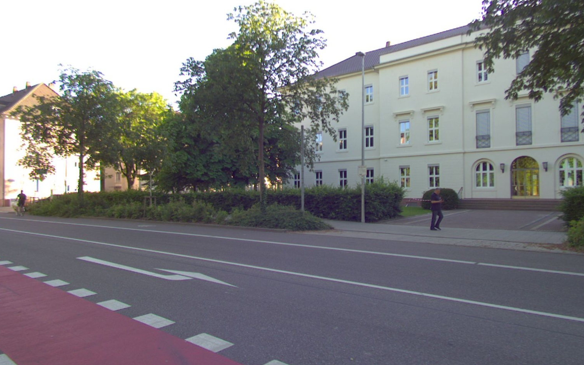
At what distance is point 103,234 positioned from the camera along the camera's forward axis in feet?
47.0

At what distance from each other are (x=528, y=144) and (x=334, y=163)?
17.2 metres

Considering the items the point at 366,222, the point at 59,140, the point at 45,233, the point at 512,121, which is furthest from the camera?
the point at 512,121

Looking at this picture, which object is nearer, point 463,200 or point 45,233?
point 45,233

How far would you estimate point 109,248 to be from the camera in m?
10.3

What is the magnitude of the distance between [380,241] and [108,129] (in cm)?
2209

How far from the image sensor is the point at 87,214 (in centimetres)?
2560

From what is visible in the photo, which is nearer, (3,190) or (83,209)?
(83,209)

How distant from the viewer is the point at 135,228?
17.5 meters

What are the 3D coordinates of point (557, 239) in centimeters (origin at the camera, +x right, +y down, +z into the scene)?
(855, 179, 1254)

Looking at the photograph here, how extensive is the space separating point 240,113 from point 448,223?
455 inches

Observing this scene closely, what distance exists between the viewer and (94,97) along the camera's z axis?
25600mm

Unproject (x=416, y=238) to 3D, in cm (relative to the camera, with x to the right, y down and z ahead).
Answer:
(439, 191, 1363)

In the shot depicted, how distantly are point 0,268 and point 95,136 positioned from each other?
21931mm

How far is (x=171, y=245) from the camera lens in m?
11.0

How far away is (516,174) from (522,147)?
3.79 metres

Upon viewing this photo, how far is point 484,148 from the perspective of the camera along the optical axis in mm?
30765

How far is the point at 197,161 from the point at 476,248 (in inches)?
917

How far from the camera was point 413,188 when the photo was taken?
34.3 metres

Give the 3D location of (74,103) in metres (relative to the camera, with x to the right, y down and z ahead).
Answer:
(-15.00, -5.27, 26.39)

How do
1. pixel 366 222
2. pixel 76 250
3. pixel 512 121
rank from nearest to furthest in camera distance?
pixel 76 250 < pixel 366 222 < pixel 512 121

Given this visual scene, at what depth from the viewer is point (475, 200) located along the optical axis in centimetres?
2896

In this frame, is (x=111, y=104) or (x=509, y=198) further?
(x=509, y=198)
